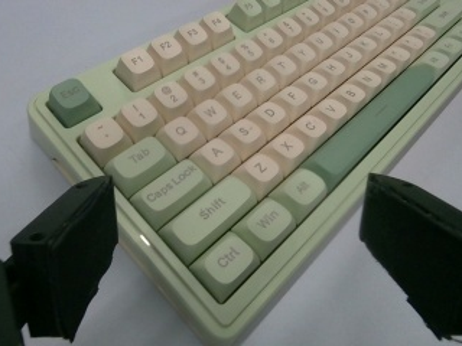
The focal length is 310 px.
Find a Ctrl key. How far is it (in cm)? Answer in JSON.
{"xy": [223, 261], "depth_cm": 11.5}
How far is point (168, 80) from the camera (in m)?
0.164
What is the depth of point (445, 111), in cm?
21.1
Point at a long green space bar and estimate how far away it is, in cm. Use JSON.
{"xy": [380, 108], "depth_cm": 16.8}
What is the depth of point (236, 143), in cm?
14.5
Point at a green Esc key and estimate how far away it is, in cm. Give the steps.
Pixel: (72, 98)
Edges: (56, 85), (84, 118)
Span in pixels = sqrt((84 - 56)^2 + (118 - 85)^2) = 43 px
Real span ≈ 1.9 cm
Distance from the camera = focal length * real span / span in pixels = 310 * 1.9 / 43 = 13.7 cm
